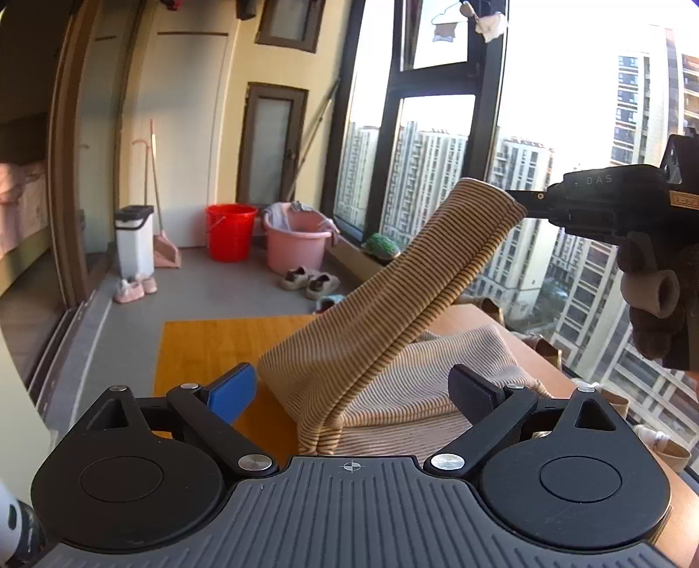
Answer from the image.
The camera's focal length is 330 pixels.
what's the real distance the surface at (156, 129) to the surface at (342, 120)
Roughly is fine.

129 cm

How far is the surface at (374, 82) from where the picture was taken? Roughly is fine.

184 cm

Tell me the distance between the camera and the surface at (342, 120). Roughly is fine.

213 cm

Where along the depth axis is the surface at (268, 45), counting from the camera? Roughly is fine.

174 cm

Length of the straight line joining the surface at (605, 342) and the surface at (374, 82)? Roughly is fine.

195 cm

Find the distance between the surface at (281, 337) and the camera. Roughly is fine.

42 cm

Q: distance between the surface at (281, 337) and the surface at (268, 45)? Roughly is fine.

223 cm

